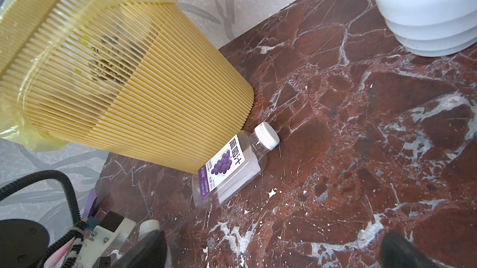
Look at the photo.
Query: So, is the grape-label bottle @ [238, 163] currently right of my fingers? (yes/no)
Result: No
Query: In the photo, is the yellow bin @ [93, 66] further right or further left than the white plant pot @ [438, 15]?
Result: left
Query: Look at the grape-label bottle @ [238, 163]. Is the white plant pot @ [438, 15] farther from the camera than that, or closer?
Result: closer
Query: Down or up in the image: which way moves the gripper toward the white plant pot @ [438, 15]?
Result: up
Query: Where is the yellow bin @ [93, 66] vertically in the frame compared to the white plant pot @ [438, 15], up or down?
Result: down
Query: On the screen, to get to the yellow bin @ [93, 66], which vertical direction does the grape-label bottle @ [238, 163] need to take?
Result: up
